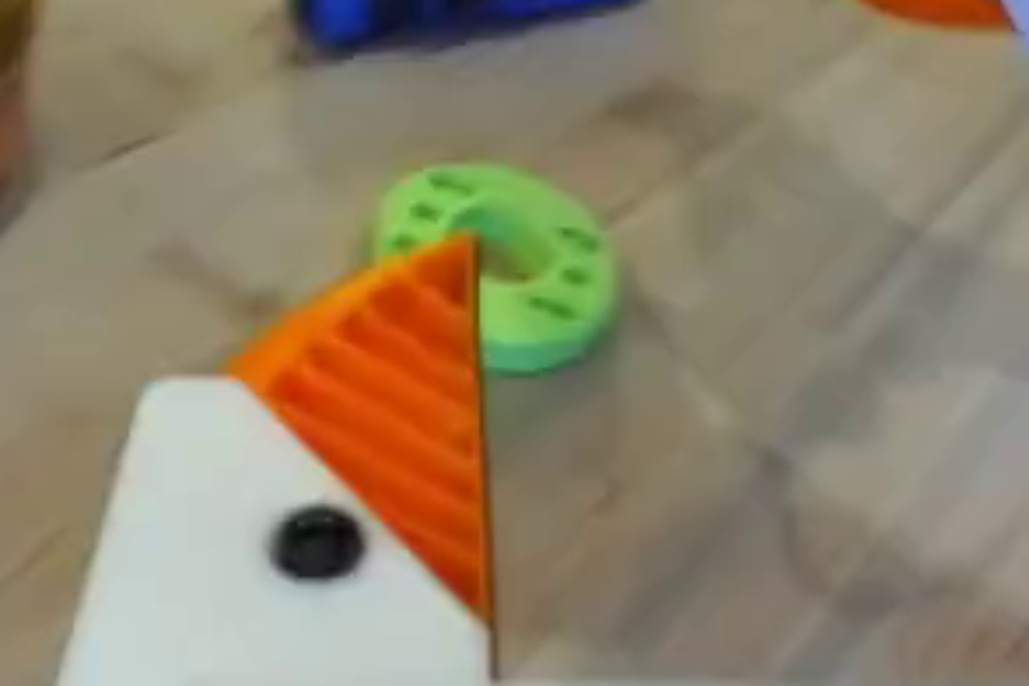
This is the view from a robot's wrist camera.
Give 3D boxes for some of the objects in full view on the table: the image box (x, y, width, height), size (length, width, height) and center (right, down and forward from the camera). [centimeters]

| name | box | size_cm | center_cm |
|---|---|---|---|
| green ring | [371, 164, 249, 210] | [8.7, 7.0, 2.3] | [-0.5, -2.6, 45.3] |

